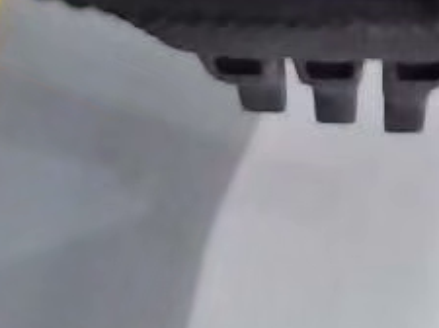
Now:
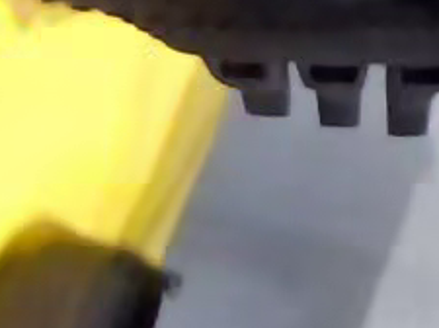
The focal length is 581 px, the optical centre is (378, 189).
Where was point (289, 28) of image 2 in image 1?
on the gripper
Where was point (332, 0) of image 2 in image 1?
on the gripper
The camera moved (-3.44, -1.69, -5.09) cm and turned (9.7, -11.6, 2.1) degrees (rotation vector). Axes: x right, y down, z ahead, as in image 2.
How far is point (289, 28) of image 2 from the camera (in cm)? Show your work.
Match in image 1: it moves with the camera, so can't triangulate
Depth ≈ 6.1 cm
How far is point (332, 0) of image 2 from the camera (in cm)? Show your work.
Match in image 1: it moves with the camera, so can't triangulate
Depth ≈ 5.3 cm
